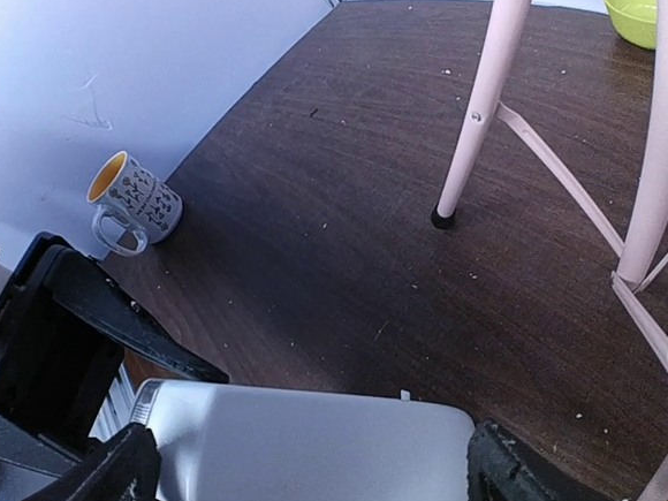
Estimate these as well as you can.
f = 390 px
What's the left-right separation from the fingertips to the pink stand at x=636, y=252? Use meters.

Right: 0.169 meters

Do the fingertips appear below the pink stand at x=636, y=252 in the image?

Yes

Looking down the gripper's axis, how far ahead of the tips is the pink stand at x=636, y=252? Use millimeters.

About 74 millimeters

